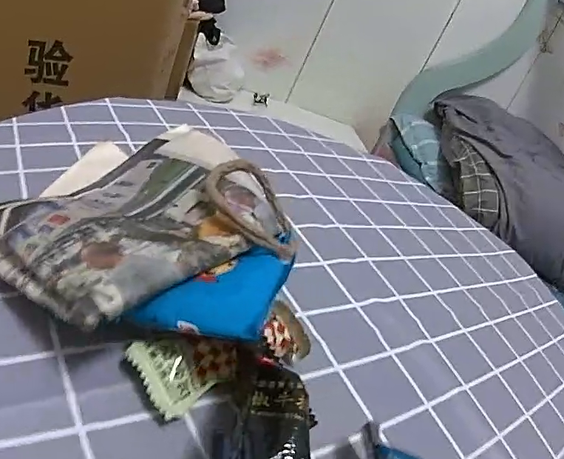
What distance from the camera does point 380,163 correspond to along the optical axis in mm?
455

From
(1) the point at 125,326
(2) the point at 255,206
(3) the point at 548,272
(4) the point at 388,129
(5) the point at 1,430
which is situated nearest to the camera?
(5) the point at 1,430

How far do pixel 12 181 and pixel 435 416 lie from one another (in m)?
0.256

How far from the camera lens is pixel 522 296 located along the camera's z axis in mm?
354

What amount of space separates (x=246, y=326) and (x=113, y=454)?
0.206ft

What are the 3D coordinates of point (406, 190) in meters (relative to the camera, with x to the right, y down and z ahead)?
(0.118, -0.040, 0.425)

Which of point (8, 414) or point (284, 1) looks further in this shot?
point (284, 1)

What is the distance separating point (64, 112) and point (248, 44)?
53.46 inches

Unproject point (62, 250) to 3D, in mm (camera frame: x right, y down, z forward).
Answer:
(-79, 5, 152)

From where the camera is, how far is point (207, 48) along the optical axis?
133.6 cm

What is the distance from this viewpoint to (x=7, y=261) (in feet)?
0.513

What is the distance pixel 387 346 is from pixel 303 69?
60.23 inches

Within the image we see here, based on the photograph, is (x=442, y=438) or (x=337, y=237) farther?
(x=337, y=237)

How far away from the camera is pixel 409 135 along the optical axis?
1.598m

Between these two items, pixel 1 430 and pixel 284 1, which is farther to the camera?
pixel 284 1

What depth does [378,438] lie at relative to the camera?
0.175 metres

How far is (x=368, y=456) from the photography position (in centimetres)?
16.6

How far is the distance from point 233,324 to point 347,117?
5.464 ft

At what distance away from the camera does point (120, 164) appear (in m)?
0.238

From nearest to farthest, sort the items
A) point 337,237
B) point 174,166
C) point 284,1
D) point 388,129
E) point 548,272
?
point 174,166, point 337,237, point 548,272, point 284,1, point 388,129

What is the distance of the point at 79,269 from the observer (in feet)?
0.474

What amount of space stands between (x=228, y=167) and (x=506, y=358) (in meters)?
0.212

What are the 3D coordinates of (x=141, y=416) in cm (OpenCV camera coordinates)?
(-4.9, 6.4, 14.3)
